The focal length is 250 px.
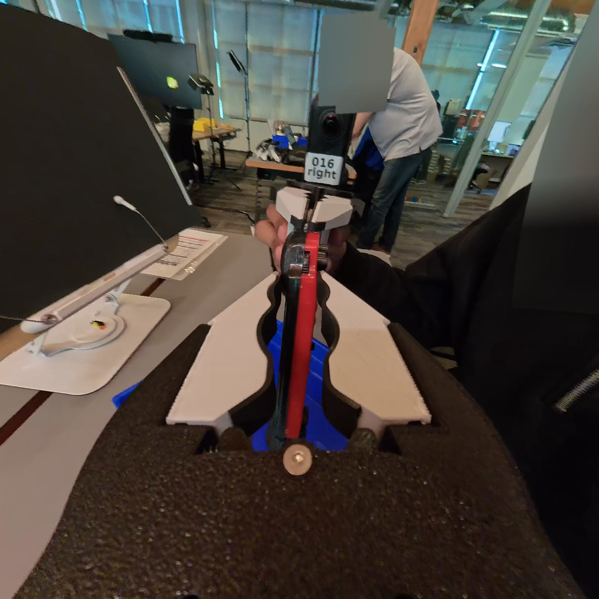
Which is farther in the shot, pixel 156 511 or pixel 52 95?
pixel 52 95

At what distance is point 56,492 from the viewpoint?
264mm

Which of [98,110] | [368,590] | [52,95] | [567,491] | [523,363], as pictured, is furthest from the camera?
[98,110]

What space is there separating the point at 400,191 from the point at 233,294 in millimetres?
2129

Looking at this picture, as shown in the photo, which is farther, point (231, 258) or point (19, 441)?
point (231, 258)

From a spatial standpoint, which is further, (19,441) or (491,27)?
(491,27)

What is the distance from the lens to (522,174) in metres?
2.620

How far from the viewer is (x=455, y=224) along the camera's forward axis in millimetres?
3696

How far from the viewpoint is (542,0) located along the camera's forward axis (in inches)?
102.50

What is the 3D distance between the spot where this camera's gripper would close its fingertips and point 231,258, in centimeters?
59.1

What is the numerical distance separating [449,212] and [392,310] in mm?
4331

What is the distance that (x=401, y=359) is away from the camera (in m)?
0.080

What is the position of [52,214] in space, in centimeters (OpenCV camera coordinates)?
(-29.0, -10.0, 29.4)

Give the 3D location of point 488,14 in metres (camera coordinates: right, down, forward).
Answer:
(3.008, -4.538, 4.002)

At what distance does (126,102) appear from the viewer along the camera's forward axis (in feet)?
1.313

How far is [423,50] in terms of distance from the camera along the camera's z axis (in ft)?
7.092

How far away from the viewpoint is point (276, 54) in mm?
4955

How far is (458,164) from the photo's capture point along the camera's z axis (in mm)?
4549

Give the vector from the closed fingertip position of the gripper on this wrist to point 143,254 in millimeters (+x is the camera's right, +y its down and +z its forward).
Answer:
(-242, -56, 236)

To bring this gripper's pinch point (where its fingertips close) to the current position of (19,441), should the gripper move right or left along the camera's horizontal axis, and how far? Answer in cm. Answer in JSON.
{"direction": "left", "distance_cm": 33.2}

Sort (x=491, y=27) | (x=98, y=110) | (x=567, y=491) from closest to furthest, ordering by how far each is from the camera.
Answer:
1. (x=567, y=491)
2. (x=98, y=110)
3. (x=491, y=27)

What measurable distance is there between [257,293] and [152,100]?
4.259 m

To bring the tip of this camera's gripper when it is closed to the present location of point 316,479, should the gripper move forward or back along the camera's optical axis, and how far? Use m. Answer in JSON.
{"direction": "back", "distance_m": 0.103}

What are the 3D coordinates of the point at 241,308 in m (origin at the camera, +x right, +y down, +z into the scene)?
(-0.024, 0.004, 0.103)

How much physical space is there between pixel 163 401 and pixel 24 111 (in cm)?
42.2

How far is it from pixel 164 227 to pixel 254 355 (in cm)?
44.5

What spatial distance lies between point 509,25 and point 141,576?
22.767 ft
